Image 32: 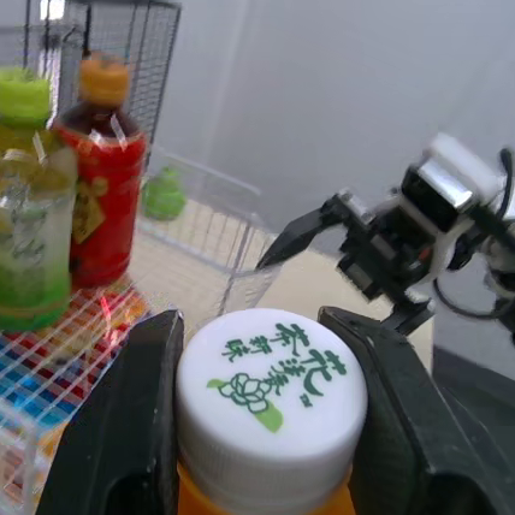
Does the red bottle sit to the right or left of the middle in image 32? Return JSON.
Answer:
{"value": "left"}
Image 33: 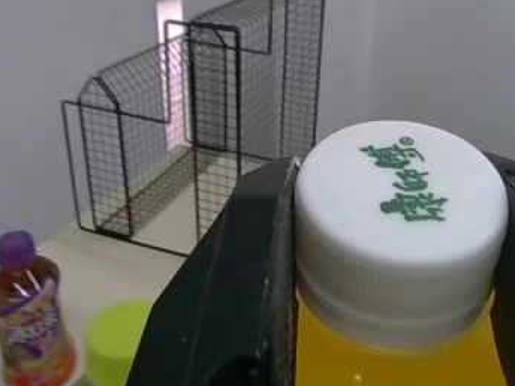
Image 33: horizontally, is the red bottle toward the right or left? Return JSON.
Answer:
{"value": "left"}
